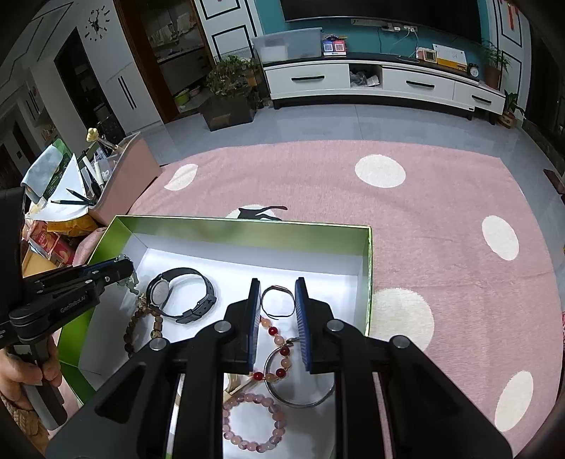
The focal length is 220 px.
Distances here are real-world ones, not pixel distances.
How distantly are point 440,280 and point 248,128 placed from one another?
1531mm

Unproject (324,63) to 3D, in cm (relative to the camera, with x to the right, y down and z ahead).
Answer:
(30.4, -112.9, 114.0)

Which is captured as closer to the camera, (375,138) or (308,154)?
(308,154)

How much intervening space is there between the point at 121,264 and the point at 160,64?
2.98 m

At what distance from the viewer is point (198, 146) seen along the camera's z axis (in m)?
1.45

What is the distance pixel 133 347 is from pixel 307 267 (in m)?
0.21

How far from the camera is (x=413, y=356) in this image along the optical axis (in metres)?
0.05

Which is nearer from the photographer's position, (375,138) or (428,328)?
(428,328)

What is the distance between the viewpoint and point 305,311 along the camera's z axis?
0.291ft

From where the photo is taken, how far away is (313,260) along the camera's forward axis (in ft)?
0.59

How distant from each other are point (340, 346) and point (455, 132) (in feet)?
5.51

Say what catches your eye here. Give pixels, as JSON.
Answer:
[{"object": "red-and-pink bracelet", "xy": [275, 353]}, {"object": "pink bead bracelet", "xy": [254, 423]}, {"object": "thin dark ring bangle", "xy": [279, 299]}, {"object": "silver bangle", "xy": [300, 395]}]

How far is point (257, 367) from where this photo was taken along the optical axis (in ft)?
0.51

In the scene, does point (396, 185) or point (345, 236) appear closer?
point (345, 236)

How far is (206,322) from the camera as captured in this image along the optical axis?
0.619 feet

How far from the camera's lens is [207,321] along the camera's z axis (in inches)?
7.44

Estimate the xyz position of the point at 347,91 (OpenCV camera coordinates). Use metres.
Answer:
(0.486, -0.991, 1.283)

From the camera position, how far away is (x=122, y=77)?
1.54 metres
